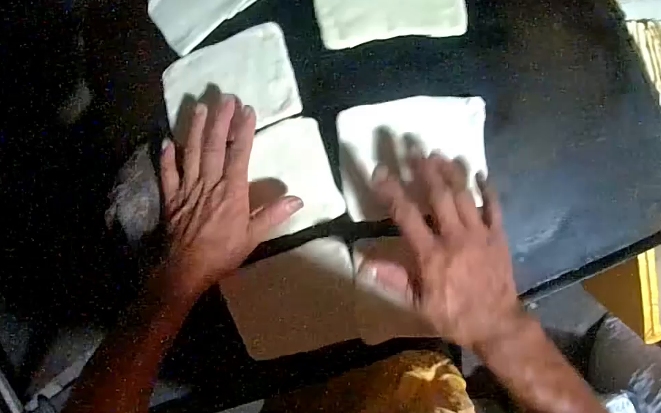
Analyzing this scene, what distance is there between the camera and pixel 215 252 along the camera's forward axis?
37.3 cm

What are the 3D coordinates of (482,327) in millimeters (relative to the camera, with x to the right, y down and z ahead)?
(127, 97, 322)

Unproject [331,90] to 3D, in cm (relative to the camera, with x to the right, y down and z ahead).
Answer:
(0.1, -11.9, 41.8)

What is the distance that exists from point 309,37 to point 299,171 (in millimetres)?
144

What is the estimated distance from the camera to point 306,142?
1.395ft

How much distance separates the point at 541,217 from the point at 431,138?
14.1 centimetres

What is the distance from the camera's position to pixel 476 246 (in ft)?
1.109

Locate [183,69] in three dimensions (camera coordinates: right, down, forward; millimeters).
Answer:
(-166, -163, 443)

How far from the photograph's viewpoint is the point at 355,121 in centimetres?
41.6

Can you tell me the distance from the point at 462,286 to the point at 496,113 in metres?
0.191

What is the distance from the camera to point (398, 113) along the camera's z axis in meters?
0.410

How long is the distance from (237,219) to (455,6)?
316 mm

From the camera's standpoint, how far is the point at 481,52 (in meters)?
0.402

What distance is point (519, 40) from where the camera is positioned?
15.68 inches

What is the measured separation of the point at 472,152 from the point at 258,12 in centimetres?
27.3

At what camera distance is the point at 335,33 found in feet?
1.340

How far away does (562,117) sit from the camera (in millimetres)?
394
